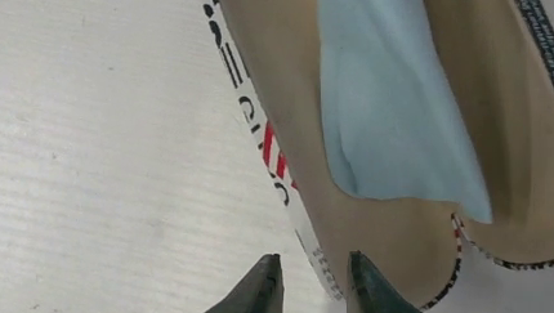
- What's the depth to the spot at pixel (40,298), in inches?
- 9.8 in.
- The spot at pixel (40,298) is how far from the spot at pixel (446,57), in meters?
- 0.199 m.
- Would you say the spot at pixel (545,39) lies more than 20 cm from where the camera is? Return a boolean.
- False
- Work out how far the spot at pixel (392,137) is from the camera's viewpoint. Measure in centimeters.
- 19.1 cm.
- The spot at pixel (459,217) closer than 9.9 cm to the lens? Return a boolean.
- False
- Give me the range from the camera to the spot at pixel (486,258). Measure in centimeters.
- 20.0 cm.
